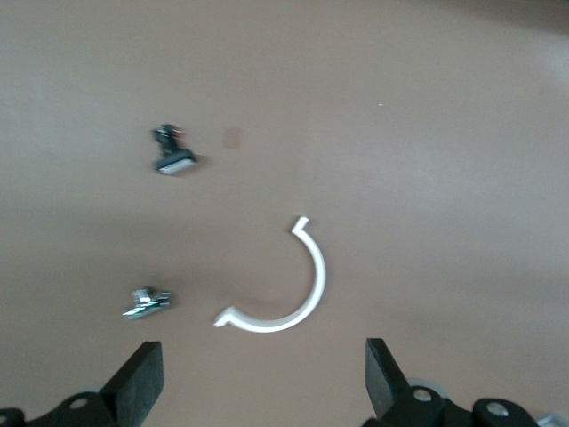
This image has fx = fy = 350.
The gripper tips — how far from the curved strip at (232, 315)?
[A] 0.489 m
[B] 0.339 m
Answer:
[B]
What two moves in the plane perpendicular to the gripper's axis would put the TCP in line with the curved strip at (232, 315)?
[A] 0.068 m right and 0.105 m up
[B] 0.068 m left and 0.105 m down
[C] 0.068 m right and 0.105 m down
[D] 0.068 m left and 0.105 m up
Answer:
[B]
